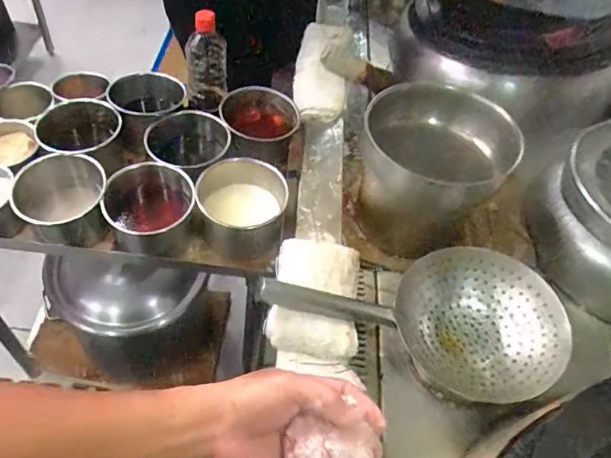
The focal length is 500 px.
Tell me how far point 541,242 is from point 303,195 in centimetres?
41.1

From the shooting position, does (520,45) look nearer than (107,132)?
No

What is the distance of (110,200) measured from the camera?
803 millimetres

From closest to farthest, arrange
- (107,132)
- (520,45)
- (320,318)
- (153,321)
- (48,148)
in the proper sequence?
(320,318)
(48,148)
(107,132)
(153,321)
(520,45)

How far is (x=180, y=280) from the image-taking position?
1.006m

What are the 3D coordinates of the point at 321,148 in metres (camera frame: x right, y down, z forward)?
(0.027, -0.147, 0.913)

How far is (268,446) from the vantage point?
0.379 m

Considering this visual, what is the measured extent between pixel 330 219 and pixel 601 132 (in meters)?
0.467

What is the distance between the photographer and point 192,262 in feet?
2.567

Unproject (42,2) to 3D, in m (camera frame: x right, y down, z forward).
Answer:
(-1.171, -1.014, 2.066)

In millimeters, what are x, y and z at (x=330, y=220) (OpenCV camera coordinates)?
(40, -15, 882)

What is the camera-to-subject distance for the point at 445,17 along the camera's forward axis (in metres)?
1.117

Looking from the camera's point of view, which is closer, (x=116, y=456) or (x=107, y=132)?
(x=116, y=456)

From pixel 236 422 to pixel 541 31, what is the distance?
108.4 centimetres

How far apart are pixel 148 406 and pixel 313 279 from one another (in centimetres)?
39.3

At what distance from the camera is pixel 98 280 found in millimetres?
1003

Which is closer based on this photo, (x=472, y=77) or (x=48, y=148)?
(x=48, y=148)

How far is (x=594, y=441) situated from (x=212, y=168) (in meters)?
0.610

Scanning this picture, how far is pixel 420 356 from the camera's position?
0.696m

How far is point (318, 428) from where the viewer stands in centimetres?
38.3

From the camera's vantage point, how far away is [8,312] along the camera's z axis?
1.280m

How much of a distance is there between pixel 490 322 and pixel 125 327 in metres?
0.669

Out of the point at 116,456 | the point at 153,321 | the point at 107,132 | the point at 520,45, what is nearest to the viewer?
the point at 116,456
